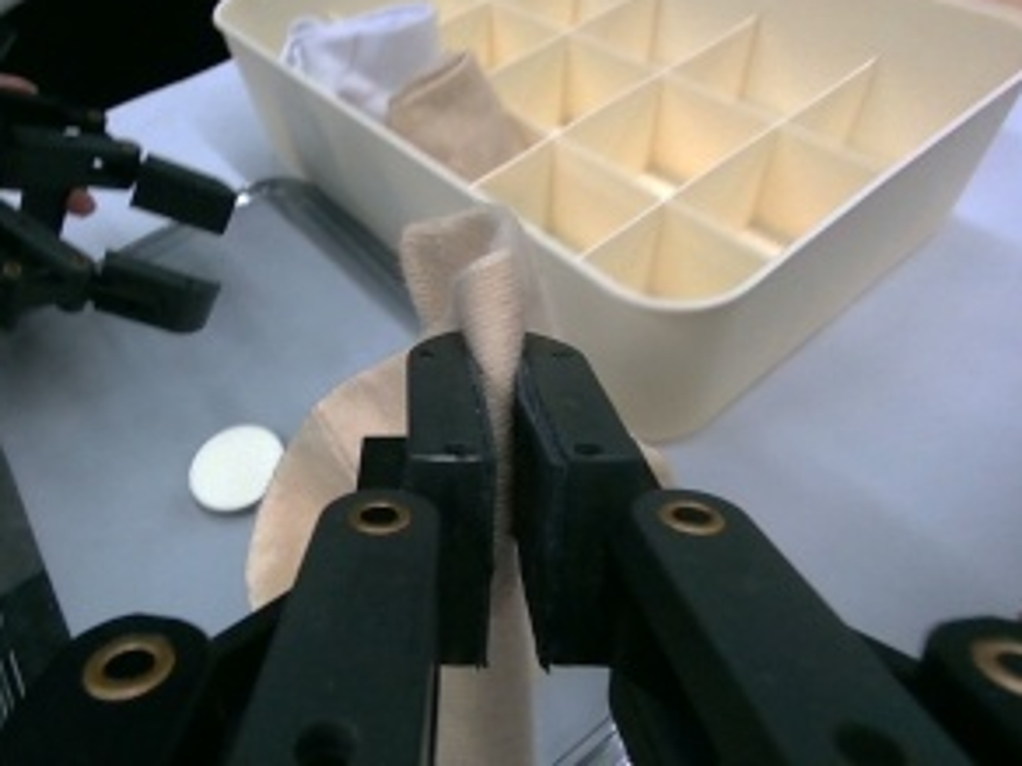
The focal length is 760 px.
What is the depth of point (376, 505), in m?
0.073
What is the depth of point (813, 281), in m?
0.232
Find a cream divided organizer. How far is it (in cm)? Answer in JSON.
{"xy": [733, 204], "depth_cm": 29.5}
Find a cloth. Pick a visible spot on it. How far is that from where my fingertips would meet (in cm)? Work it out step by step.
Where the fingertips would meet: at (485, 390), depth ≈ 11.2 cm
Cloth: at (449, 117), depth ≈ 28.4 cm
Ahead = object depth − fingertip depth = 28.4 − 11.2 = 17.2 cm
Right of the fingertips ≈ 0.0 cm
Down from the fingertips ≈ -9.2 cm
Total distance = √(ahead² + right² + down²) = √(17.2² + 0.0² + (-9.2)²) = 19.5 cm
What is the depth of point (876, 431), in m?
0.249
